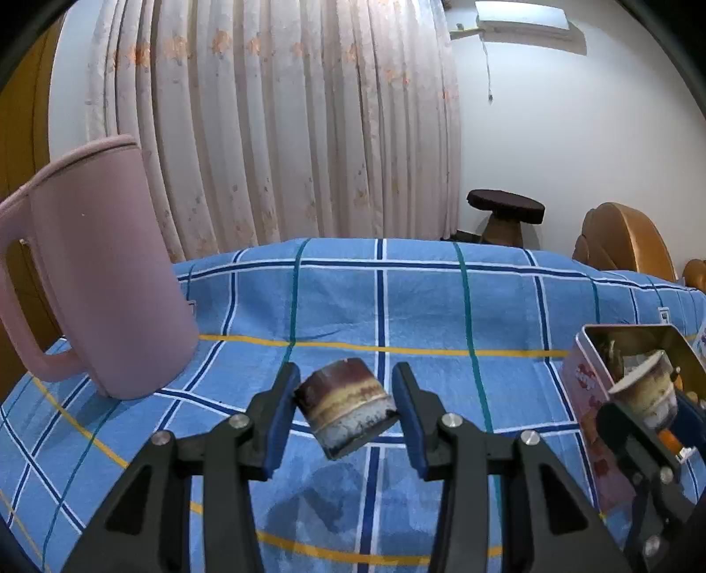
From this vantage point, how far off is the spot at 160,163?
589 millimeters
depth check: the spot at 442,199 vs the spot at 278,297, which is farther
the spot at 442,199
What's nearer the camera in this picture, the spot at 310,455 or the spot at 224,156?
the spot at 310,455
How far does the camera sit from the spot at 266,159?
867 millimeters
